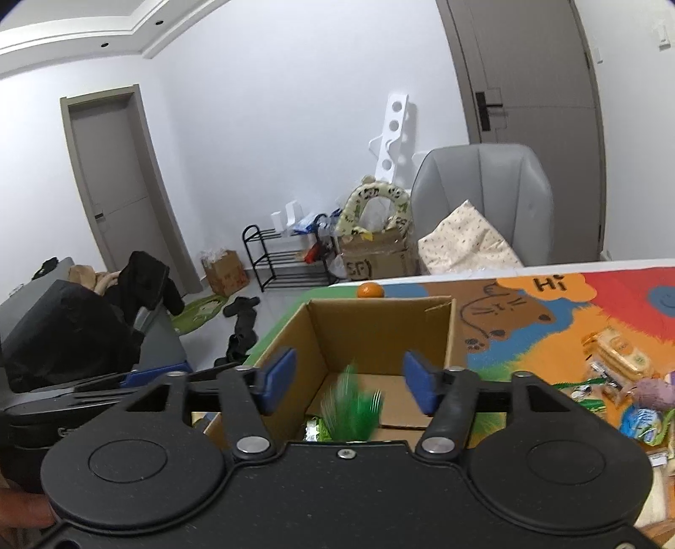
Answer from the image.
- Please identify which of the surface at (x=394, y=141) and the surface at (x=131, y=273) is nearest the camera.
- The surface at (x=131, y=273).
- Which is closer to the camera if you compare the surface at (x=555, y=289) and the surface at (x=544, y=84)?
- The surface at (x=555, y=289).
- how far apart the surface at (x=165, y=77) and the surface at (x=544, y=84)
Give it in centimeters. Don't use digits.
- Two hundred eighty centimetres.
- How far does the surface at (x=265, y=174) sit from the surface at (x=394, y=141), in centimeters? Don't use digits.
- Ninety-six centimetres.
